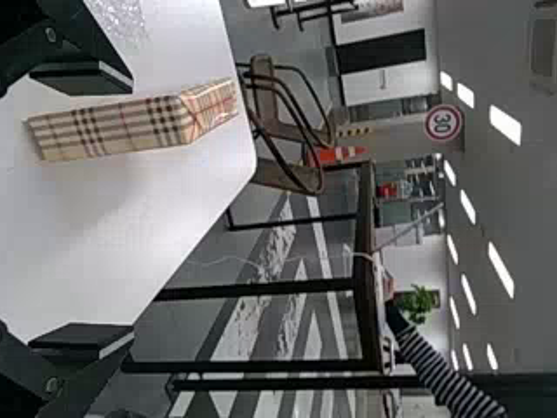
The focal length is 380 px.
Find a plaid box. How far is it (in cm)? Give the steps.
Location: (164, 121)
Endpoints: (130, 101), (140, 150)
Size in pixels = √((140 - 130)² + (150 - 101)²) = 50 px
Real size ≈ 2.9 cm
Distance = focal length × real size / size in pixels = 380 × 2.9 / 50 = 22.0 cm
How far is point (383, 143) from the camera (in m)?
7.886
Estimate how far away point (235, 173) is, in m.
0.570
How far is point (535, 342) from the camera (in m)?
4.889
